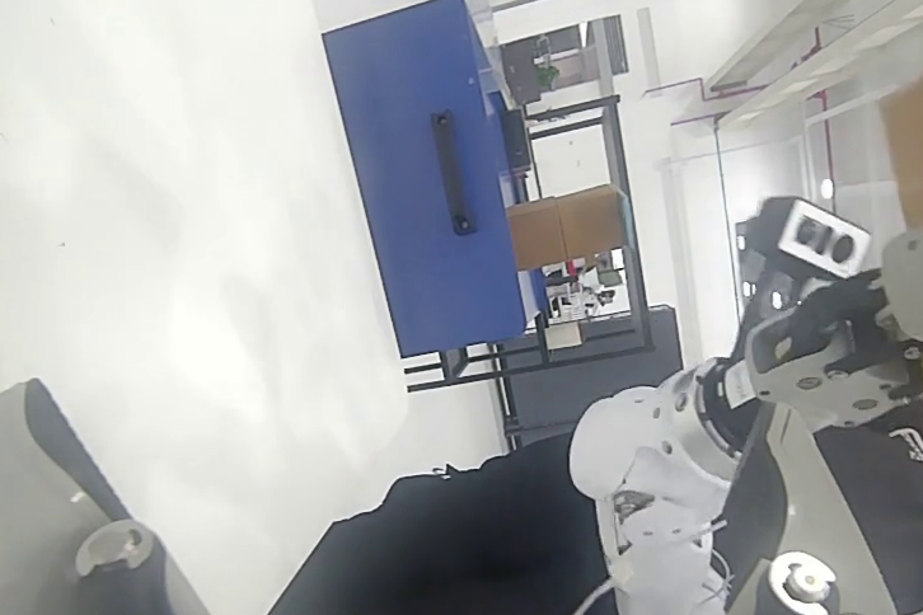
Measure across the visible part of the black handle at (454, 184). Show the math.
Real span ≈ 13.9 cm
Edges: (439, 112), (465, 234)
Span in pixels = √((465 − 439)² + (234 − 112)²) = 125 px
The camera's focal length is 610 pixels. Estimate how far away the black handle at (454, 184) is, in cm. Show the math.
Distance from the camera = focal length × real span ÷ span in pixels = 610 × 13.9 ÷ 125 = 67.8 cm
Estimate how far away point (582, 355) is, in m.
2.055
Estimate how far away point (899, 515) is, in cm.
75.6
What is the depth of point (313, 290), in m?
0.515
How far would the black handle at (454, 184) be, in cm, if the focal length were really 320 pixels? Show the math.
Distance from the camera = focal length × real span ÷ span in pixels = 320 × 13.9 ÷ 125 = 35.6 cm
